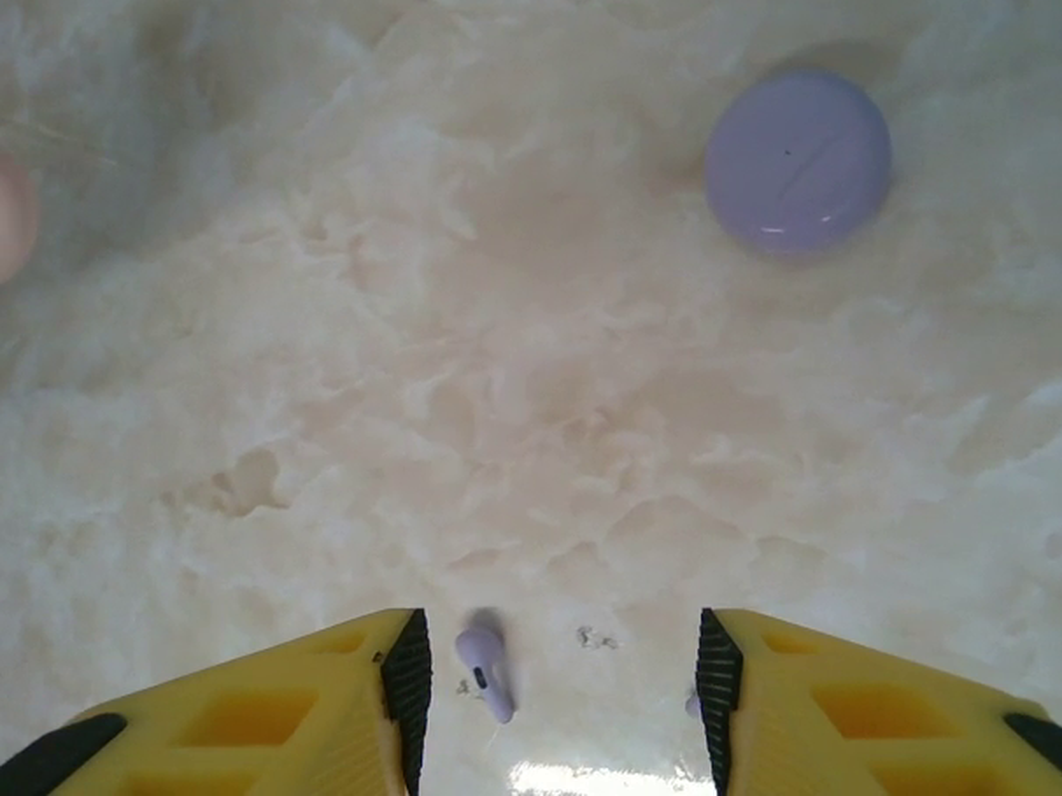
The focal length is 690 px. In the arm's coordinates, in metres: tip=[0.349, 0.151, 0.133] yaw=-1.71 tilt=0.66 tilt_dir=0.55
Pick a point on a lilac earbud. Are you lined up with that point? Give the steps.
Lilac earbud: pixel (486, 665)
Spot straight below the gripper: (746, 517)
Offset right in the image ≈ -0.084 m
Offset up in the image ≈ -0.053 m
Image right, in the arm's axes = (cos(yaw), sin(yaw)) = (cos(-1.71), sin(-1.71)) = (-0.139, -0.990)
Image up, in the arm's axes = (-sin(yaw), cos(yaw)) = (0.990, -0.139)
Move = offset right × image right + offset up × image up = -0.084 × (-0.139, -0.990) + (-0.053) × (0.990, -0.139) = (-0.041, 0.091) m
Target = tip + move = (0.349, 0.151) + (-0.041, 0.091) = (0.308, 0.242) m
Distance to move = √((-0.041)² + 0.091²) = 0.100 m
Lined up (within 0.02 m)? 0.100 ≥ 0.02, so no
